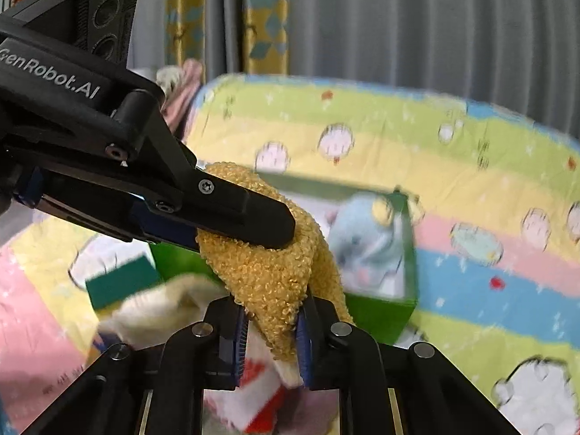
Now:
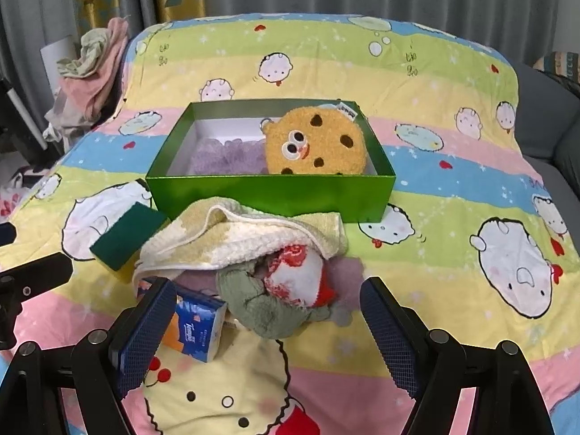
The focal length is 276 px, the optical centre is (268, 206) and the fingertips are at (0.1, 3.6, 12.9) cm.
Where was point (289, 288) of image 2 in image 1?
[217, 405]
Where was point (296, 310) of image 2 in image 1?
[222, 430]
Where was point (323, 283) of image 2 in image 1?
[268, 409]
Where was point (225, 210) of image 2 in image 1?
[193, 297]
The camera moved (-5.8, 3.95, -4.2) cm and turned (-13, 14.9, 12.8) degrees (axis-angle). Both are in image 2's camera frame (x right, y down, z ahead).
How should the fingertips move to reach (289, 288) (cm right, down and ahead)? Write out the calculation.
In image 1: (217, 405)
Lens distortion: large, but it has little effect on this depth
With the camera's turn undone = (217, 405) rotated by (13, -14.9, -12.8) degrees = (187, 344)
Disparity in x = 187 - 289 = -102 px
Pixels from centre = 187 - 268 = -81 px
Depth = (focal length · move right - pixels from centre · move ahead) / disparity = (276 · (-5.8) - (-81) · (-4.2)) / (-102) = (-1600.8 - 340.2) / (-102) = -1941 / (-102) = 19.0 cm
Right of the camera ≈ 1.4 cm
Down from the camera ≈ 5.9 cm
From the fingertips = (right, down, depth) - fingertips = (1.4, 5.9, 19.0) - (0.1, 3.6, 12.9) = (1.3, 2.3, 6.1) cm
Between the fingers? no
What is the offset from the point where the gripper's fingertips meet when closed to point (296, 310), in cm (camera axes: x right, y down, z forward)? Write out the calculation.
In image 1: (222, 430)
Lens distortion: large, but it has little effect on this depth
With the camera's turn undone = (222, 430) rotated by (13, -14.9, -12.8) degrees = (198, 361)
Disparity in x = 198 - 296 = -98 px
Pixels from centre = 198 - 268 = -70 px
Depth = (focal length · move right - pixels from centre · move ahead) / disparity = (276 · (-5.8) - (-70) · (-4.2)) / (-98) = (-1600.8 - 294) / (-98) = -1894.8 / (-98) = 19.3 cm
Right of the camera ≈ 2.0 cm
Down from the camera ≈ 7.7 cm
From the fingertips = (right, down, depth) - fingertips = (2.0, 7.7, 19.3) - (0.1, 3.6, 12.9) = (1.9, 4.1, 6.4) cm
Between the fingers? no
